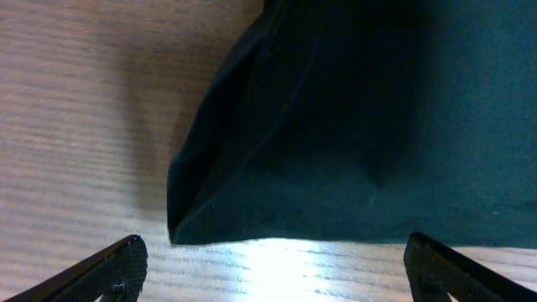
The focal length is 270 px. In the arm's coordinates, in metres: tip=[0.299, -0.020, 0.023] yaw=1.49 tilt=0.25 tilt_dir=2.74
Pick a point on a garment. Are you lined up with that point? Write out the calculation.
Garment: pixel (361, 143)
Going straight down, the gripper lands at: (263, 208)
Gap right in the picture ≈ 0.043 m
Gap up in the picture ≈ 0.032 m
Picture right, in the arm's axes = (cos(yaw), sin(yaw)) = (cos(1.49), sin(1.49)) = (0.081, 0.997)
Picture up, in the arm's axes = (-sin(yaw), cos(yaw)) = (-0.997, 0.081)
Move = gap right × picture right + gap up × picture up = 0.043 × (0.081, 0.997) + 0.032 × (-0.997, 0.081) = (-0.028, 0.045) m
Goal = tip + move = (0.299, -0.020) + (-0.028, 0.045) = (0.271, 0.025) m
Length of the move = √((-0.028)² + 0.045²) = 0.053 m
Lined up (within 0.02 m)? 0.053 ≥ 0.02, so no
